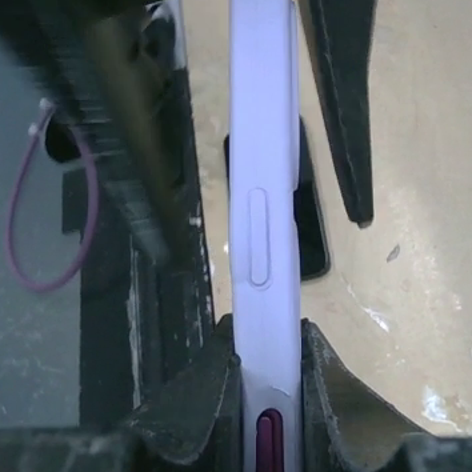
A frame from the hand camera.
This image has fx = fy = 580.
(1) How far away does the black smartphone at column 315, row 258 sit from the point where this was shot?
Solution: 43.0 centimetres
